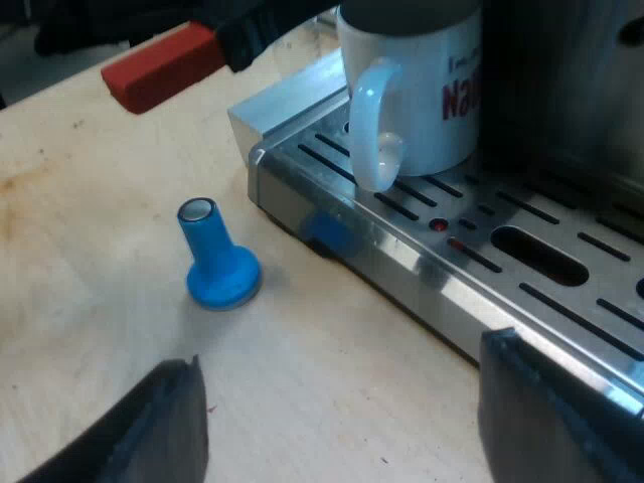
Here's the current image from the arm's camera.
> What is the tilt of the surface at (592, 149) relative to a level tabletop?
approx. 88 deg
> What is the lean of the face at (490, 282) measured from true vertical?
approx. 85 deg
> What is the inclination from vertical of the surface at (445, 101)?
approx. 1 deg
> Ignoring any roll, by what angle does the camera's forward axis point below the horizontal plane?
approx. 44 deg
